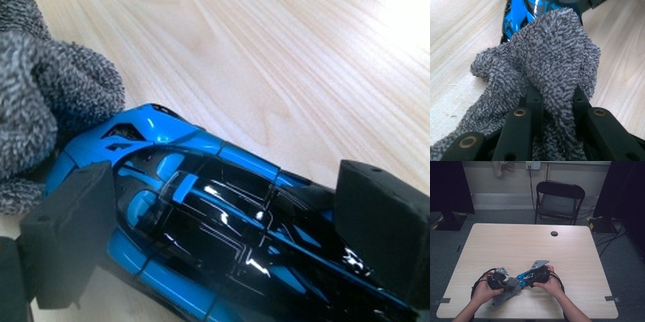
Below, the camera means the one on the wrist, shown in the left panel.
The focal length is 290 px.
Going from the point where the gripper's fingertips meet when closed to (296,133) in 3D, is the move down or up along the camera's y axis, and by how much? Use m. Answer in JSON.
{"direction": "up", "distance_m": 0.021}

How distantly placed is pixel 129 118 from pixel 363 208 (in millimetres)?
95

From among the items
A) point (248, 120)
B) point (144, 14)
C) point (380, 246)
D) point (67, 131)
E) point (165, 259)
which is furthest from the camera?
point (144, 14)

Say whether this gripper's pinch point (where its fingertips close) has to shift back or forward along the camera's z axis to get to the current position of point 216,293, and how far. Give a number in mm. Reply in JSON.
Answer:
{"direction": "back", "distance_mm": 25}

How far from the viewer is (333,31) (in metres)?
0.202

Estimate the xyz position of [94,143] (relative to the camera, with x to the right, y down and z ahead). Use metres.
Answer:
(-0.051, -0.007, 0.121)

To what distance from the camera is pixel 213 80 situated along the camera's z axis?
17.1cm

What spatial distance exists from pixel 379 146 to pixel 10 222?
0.179m

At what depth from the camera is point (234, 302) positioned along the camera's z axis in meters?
0.087

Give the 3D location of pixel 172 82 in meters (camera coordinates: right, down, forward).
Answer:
(-0.025, -0.046, 0.169)

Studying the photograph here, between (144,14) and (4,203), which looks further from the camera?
(144,14)

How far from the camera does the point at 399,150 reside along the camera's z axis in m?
0.153

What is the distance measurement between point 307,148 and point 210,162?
0.065 meters

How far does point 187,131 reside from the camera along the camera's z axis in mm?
120

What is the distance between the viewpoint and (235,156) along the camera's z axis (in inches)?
4.55

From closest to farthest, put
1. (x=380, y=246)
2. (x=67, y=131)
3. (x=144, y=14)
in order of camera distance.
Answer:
1. (x=380, y=246)
2. (x=67, y=131)
3. (x=144, y=14)

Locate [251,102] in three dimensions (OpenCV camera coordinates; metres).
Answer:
(0.020, -0.033, 0.164)

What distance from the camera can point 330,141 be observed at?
0.154 meters

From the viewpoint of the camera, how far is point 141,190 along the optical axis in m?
0.106

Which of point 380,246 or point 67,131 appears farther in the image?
point 67,131

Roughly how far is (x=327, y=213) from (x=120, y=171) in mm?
74

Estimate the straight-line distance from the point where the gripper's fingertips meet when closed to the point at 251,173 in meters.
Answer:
0.014

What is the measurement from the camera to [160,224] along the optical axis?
9.4 centimetres

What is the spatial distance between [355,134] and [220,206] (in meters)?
0.100

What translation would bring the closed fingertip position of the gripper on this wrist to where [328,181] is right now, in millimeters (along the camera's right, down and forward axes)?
(51, 3, 29)

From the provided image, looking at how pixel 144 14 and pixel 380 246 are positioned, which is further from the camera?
pixel 144 14
